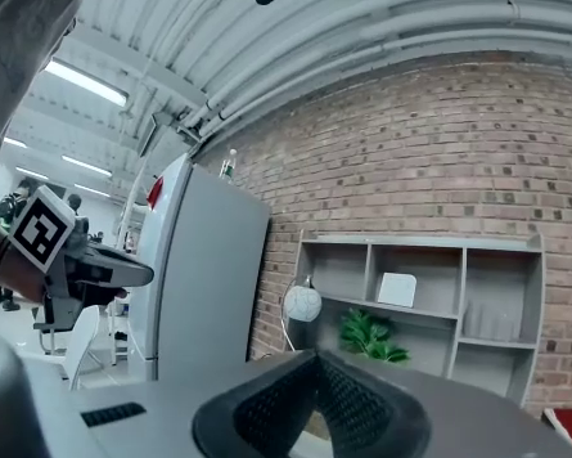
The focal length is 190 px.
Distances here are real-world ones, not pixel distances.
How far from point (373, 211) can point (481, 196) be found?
1.491 feet

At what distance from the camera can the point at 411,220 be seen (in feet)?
2.242

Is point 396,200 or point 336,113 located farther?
point 336,113

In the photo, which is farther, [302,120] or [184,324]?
[302,120]

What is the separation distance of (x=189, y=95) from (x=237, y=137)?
2.455 feet

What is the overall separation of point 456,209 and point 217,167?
2206 millimetres

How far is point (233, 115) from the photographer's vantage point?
1.825 m

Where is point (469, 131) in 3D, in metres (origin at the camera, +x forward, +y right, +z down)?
(0.593, 0.780, -0.470)

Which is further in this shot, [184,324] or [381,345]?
[184,324]

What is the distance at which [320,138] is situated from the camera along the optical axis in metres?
1.189

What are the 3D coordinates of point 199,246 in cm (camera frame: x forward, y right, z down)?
(84.3, -38.4, 7.0)

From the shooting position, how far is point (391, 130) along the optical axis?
0.868 meters

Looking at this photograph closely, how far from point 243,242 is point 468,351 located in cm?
109.3

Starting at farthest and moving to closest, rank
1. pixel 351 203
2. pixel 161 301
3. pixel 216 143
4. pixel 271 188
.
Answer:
pixel 216 143, pixel 271 188, pixel 351 203, pixel 161 301

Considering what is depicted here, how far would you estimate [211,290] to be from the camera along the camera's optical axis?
86.9 centimetres

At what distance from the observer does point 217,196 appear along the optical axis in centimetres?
91.8

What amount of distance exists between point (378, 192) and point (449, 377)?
770mm

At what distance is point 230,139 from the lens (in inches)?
86.09

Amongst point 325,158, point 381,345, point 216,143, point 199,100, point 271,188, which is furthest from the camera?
point 216,143

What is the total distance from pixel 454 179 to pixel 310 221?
71.2cm

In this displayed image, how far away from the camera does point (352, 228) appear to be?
0.857 metres

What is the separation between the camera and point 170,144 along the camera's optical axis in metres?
2.663

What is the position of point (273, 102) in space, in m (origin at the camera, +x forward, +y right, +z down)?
(1.749, -0.152, -1.218)
